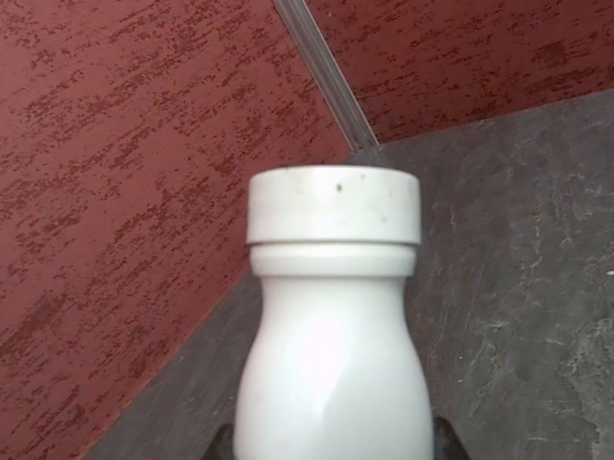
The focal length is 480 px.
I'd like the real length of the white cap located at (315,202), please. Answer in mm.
30

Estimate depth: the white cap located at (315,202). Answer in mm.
78

